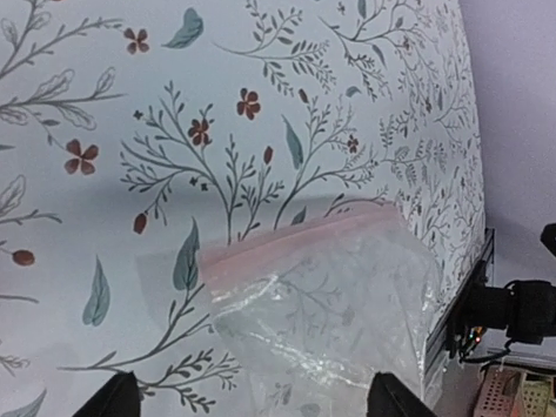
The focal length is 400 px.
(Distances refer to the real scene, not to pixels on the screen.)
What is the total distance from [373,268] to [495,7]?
56.5 cm

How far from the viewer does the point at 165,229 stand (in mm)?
163

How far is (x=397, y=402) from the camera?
7.9 cm

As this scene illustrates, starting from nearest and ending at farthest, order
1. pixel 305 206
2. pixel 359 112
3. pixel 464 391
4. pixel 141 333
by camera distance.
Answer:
1. pixel 141 333
2. pixel 305 206
3. pixel 359 112
4. pixel 464 391

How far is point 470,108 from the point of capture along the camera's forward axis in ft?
1.851

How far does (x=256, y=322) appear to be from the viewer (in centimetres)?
20.8

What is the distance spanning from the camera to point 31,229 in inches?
4.72

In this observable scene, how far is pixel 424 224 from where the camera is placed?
39.4 cm

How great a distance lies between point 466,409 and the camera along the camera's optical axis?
0.674 meters

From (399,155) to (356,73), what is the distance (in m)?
0.093

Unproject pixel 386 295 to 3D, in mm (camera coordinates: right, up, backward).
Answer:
(89, -72, -319)

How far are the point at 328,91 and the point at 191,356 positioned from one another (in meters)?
0.181

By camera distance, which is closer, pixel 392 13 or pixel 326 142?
pixel 326 142

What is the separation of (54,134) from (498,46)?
2.318ft

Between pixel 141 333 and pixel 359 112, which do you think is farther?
pixel 359 112

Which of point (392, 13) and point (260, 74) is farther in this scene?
point (392, 13)

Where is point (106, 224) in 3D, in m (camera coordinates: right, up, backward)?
(-0.065, -0.007, -0.143)

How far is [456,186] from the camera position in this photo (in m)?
0.487

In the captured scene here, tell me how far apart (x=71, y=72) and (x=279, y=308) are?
16.2 cm

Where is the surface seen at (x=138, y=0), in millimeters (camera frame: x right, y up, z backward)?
(-58, 88, -146)

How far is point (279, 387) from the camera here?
22.4 cm

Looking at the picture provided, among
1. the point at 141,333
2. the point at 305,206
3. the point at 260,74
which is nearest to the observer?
the point at 141,333

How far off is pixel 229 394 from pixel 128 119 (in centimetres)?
14.5
